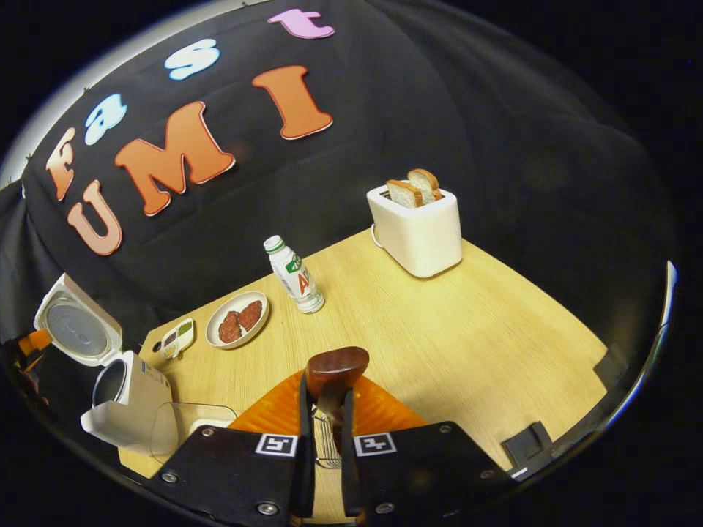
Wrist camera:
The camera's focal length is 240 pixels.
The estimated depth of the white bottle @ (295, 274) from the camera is 0.454 m.
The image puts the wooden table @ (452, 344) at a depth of 0.321 m.
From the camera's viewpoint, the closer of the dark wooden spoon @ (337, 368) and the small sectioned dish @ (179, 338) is the dark wooden spoon.
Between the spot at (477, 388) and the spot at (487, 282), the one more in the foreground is the spot at (477, 388).
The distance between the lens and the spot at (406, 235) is 0.422 m.
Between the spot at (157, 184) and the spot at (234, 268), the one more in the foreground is the spot at (157, 184).
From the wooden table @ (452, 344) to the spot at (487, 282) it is 0.164 m.
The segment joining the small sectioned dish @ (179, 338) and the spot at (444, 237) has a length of 0.825 m.
